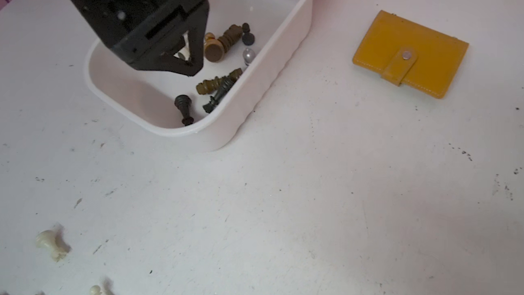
[request] Which side of centre would the yellow wallet appear on in a copy of this photo wrongly mirrored left-to-right once, right or left?
[reply] Left.
[request] If arms enter from the left and right edges of the photo and the nearer arm always does the grasp, should the left arm take the yellow wallet?
[reply] No.
